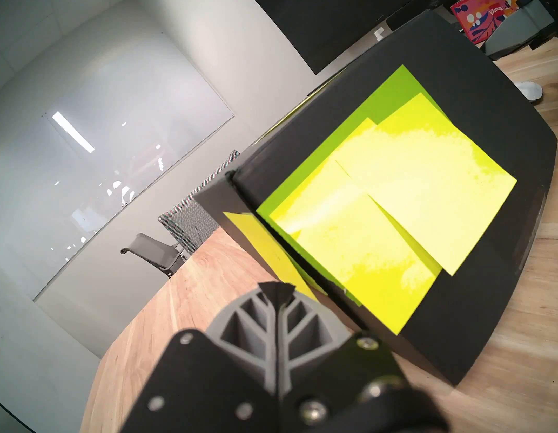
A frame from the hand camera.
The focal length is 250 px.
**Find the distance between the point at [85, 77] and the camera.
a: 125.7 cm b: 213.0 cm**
b

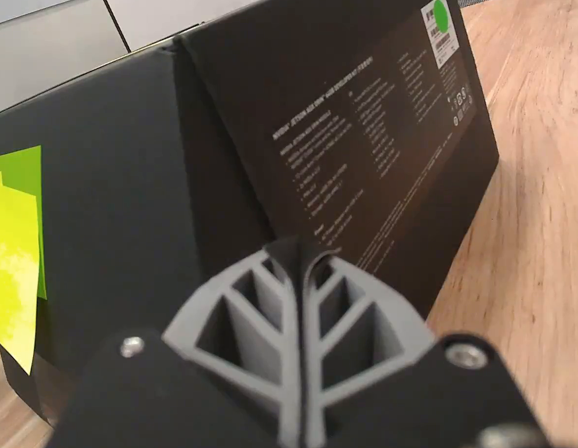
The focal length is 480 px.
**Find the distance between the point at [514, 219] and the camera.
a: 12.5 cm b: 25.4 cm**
b

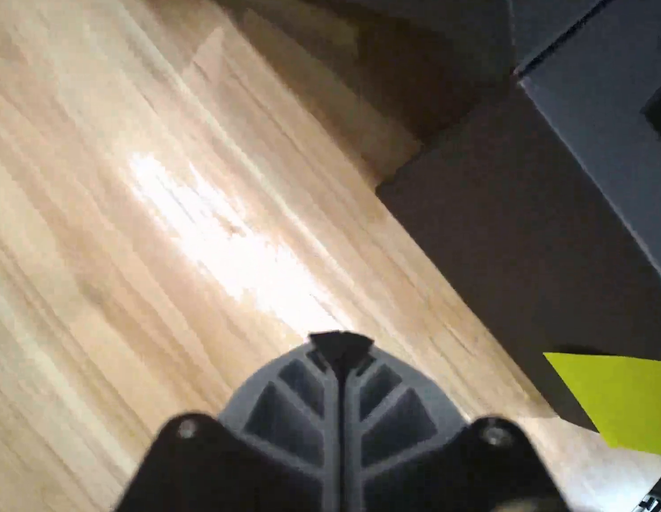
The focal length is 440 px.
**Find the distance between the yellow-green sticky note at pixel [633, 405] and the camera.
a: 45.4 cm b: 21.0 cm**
b

